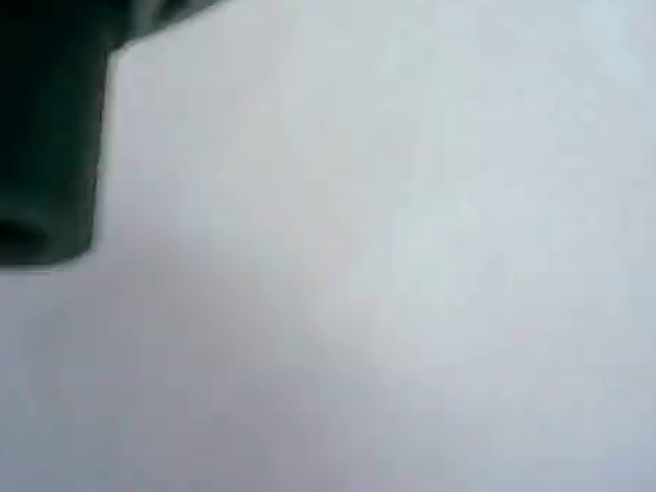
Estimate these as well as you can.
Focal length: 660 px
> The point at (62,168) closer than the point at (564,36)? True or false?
True
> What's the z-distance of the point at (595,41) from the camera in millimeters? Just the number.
154
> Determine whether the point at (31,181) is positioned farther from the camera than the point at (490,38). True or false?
False
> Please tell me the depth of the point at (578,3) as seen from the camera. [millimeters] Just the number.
152
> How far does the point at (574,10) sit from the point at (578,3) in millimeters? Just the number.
2
